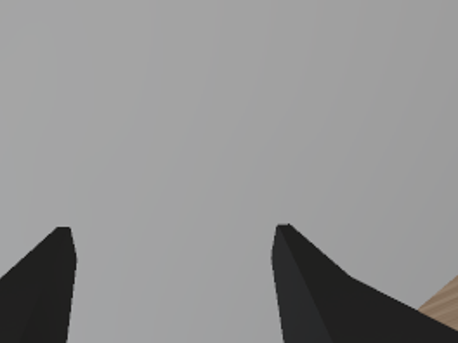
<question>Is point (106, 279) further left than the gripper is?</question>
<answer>Yes</answer>
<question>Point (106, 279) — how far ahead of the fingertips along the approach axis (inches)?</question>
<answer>1.4 in</answer>
